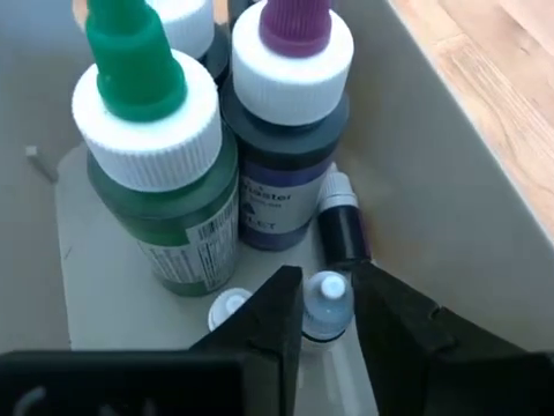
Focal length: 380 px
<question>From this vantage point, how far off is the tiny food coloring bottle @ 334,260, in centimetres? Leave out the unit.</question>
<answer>15.1</answer>
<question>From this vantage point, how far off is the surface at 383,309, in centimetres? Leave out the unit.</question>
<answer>7.8</answer>
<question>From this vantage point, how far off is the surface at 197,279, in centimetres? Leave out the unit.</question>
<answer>13.3</answer>
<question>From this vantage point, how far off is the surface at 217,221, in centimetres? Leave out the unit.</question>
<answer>10.1</answer>
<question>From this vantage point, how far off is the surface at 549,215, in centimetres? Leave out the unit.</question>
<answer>18.7</answer>
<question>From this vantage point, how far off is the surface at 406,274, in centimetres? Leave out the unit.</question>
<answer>14.4</answer>
